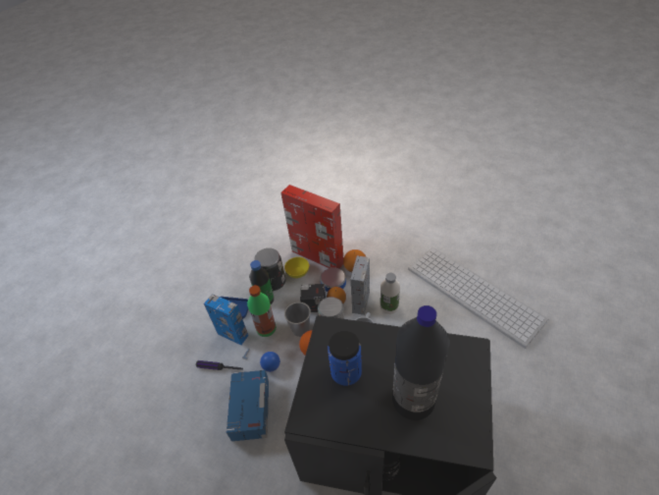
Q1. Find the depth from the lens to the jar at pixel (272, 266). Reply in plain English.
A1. The range from the camera to the jar at pixel (272, 266) is 1.42 m.

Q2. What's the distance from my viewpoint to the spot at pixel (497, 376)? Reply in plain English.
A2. The distance from the camera to the spot at pixel (497, 376) is 1.25 m.

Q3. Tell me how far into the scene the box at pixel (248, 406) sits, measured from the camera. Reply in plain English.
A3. The box at pixel (248, 406) is at a depth of 1.18 m.

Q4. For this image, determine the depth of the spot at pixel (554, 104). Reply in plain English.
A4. From the viewpoint of this photo, the spot at pixel (554, 104) is 2.14 m away.

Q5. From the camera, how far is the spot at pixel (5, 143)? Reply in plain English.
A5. The range from the camera to the spot at pixel (5, 143) is 2.22 m.

